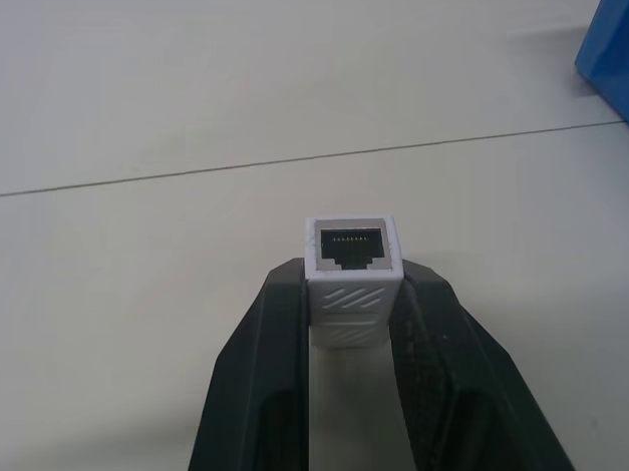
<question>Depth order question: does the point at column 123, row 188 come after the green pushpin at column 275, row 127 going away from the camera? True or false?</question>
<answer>I can't tell, because I don't see any green pushpin.</answer>
<question>How far apart are the point at column 575, row 77 and the point at column 414, row 144 in real space, point to point? No need to be exact.</question>
<answer>It comes to 9 centimeters.</answer>
<question>How far into the scene is the point at column 279, row 151, counting from the camera? No need to be exact.</question>
<answer>Approximately 17 centimeters.</answer>
<question>Point to the white coupler.</question>
<answer>column 352, row 262</answer>
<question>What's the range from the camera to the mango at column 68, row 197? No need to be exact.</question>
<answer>I don't see any mango in this image.</answer>
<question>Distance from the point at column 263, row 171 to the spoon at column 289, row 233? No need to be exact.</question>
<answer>I can't answer that: there isn't a spoon in the photo.</answer>
